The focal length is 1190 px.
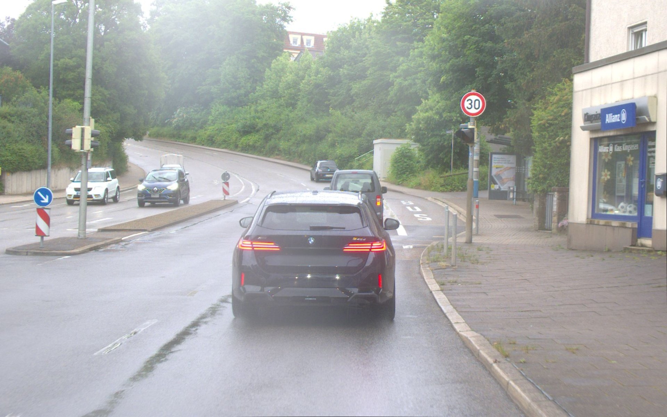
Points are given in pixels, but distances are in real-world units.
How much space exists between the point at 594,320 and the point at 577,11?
40.9 metres

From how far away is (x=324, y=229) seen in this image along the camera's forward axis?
41.4ft

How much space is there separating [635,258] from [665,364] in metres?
10.7

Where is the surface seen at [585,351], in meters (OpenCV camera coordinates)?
(2.22, 1.28, 10.41)

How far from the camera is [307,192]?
12619 mm

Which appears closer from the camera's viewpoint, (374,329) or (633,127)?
(374,329)

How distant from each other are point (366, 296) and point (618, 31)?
1901 cm

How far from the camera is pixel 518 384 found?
8833 mm

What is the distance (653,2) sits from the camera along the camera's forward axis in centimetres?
2739

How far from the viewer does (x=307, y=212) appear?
12561 millimetres

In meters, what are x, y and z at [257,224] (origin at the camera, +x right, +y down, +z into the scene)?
(-0.78, 0.21, 12.61)

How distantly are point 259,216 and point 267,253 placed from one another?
1.31 feet

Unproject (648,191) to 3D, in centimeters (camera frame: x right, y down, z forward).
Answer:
(595, -24, 2231)

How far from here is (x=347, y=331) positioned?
12.5 meters

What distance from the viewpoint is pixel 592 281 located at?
17.2 metres

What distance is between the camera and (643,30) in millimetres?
28174

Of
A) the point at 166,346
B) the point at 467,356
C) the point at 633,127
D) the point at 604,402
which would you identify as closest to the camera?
the point at 604,402

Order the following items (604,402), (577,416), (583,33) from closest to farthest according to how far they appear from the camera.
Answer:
(577,416) → (604,402) → (583,33)

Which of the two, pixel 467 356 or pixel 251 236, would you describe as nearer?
pixel 467 356

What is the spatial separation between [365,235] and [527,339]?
2.30 m

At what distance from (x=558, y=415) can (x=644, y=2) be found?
22.1m

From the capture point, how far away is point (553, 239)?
28933 millimetres

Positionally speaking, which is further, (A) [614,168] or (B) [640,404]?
(A) [614,168]
